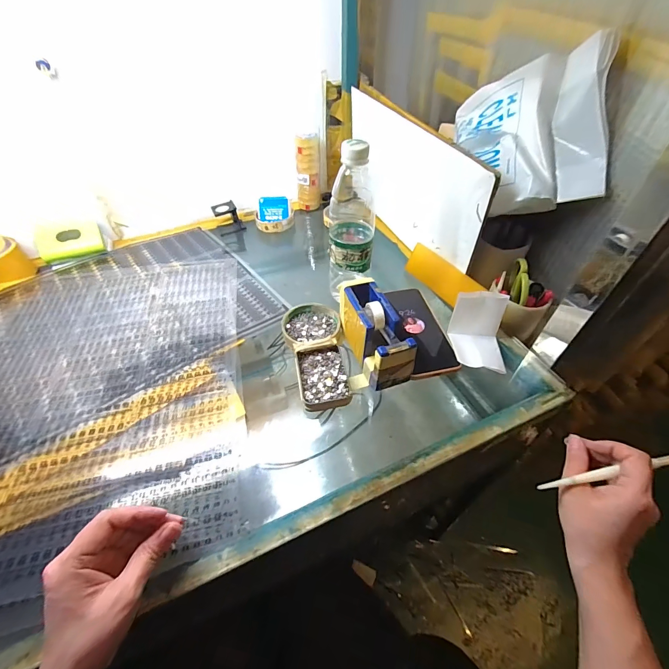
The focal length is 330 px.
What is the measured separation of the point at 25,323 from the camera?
0.512 m

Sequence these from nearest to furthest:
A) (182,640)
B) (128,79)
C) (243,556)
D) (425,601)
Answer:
(243,556) < (182,640) < (128,79) < (425,601)

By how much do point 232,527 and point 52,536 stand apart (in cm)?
16.8

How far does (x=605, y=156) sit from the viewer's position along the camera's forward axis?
1.262ft

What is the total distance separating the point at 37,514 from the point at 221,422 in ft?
0.613

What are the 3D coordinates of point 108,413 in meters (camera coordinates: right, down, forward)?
(-0.270, 0.094, 0.396)

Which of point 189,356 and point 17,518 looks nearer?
point 17,518

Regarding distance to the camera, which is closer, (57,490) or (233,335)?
(57,490)

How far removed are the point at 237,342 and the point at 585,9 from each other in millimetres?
580

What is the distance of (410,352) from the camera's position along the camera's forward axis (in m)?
0.373

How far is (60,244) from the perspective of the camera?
23.32 inches

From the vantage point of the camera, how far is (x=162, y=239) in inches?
26.33

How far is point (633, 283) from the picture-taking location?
35.2 centimetres

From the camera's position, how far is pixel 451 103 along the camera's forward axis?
0.644 metres

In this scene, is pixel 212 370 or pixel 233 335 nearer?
pixel 212 370

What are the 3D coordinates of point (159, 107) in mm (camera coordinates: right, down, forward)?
(-411, -531, 779)

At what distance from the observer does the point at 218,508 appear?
0.327m

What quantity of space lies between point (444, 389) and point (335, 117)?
0.611 metres

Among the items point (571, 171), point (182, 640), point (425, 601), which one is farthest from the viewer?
point (425, 601)

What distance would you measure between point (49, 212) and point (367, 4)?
77.1 centimetres

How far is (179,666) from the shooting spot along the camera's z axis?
45.7 centimetres

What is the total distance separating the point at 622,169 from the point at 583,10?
19.1 centimetres

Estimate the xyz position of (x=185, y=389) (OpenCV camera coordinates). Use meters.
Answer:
(-0.185, 0.069, 0.413)
